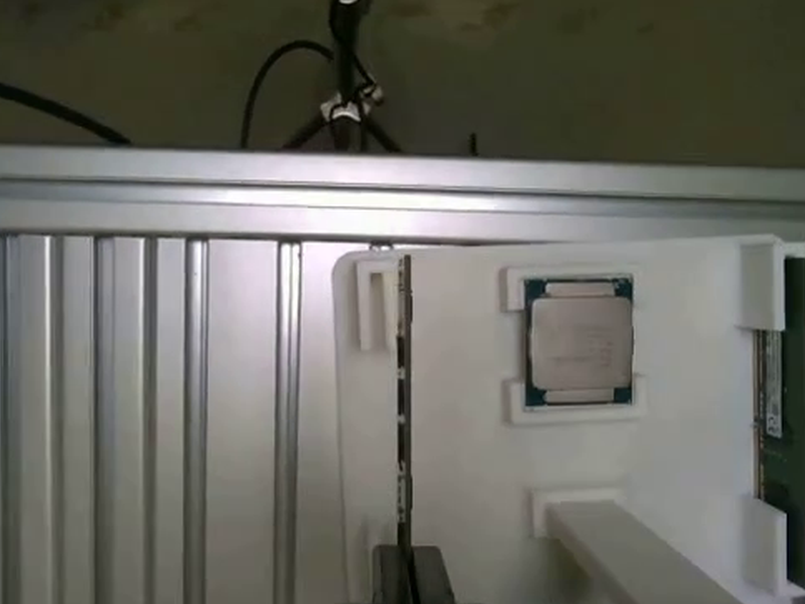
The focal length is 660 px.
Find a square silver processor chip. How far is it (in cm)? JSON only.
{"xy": [581, 336], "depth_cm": 26.1}
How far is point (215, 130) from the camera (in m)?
1.103
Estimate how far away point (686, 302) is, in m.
0.275
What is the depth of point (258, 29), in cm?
110.7
